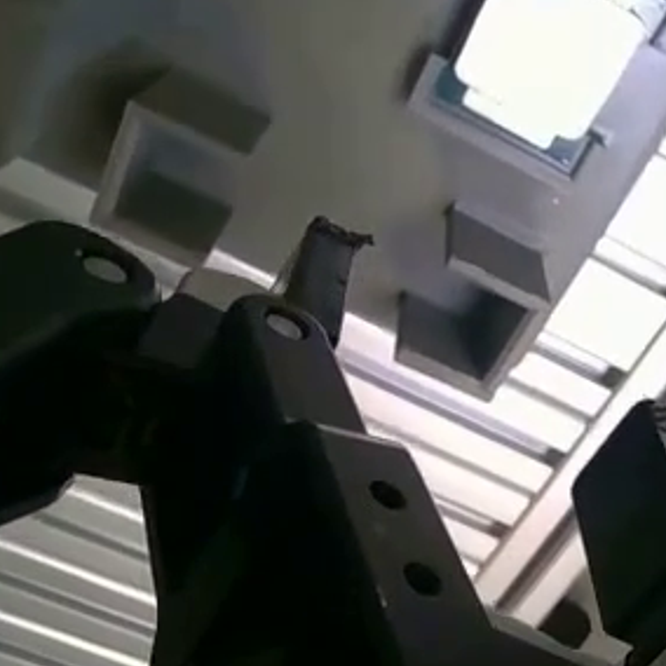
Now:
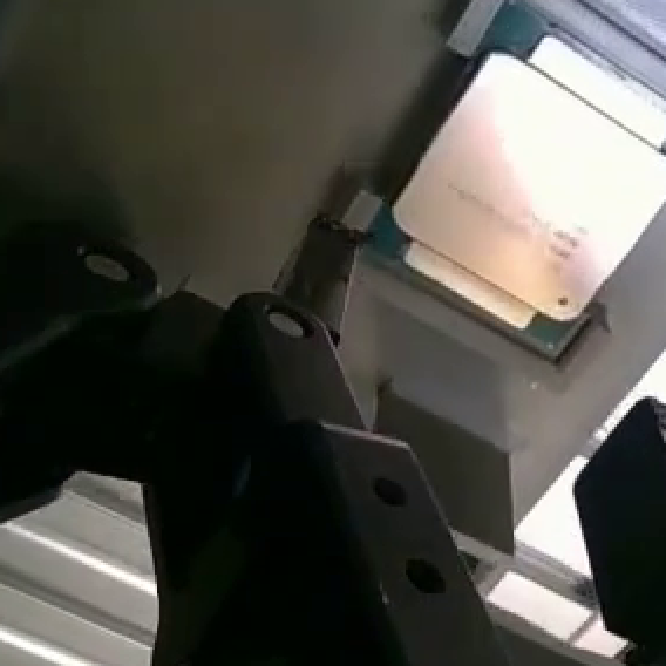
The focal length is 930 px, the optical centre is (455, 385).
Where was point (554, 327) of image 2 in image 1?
[567, 146]
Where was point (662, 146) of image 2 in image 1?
[631, 8]
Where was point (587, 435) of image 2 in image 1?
[594, 240]
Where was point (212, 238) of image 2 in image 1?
[327, 102]
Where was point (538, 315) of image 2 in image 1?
[556, 137]
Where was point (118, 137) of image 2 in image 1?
[263, 33]
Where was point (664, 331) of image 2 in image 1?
[645, 151]
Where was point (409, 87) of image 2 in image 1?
out of view
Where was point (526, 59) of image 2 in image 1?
out of view
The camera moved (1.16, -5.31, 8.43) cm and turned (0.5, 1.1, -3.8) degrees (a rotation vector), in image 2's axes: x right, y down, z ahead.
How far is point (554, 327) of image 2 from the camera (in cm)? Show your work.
Same point in image 1: (567, 146)
Lens distortion: small
With the camera's turn undone = (567, 146) rotated by (-0.5, -1.1, 3.8) degrees = (564, 162)
Parallax in y = 162 - 327 = -165 px
Pixels from centre = 162 - 385 = -223 px
Depth = (focal length · move down - pixels from centre · move ahead) / parallax = (930 · (-5.31) - (-223) · 8.43) / (-165) = (-4938.3 - (-1879.89)) / (-165) = -3058.41 / (-165) = 18.5 cm
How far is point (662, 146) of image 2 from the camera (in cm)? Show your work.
Same point in image 1: (631, 8)
Lens distortion: small
With the camera's turn undone = (631, 8) rotated by (-0.5, -1.1, 3.8) degrees = (636, 31)
Parallax in y = 31 - 146 = -115 px
Pixels from centre = 31 - 385 = -354 px
Depth = (focal length · move down - pixels from centre · move ahead) / parallax = (930 · (-5.31) - (-354) · 8.43) / (-115) = (-4938.3 - (-2984.22)) / (-115) = -1954.08 / (-115) = 17.0 cm
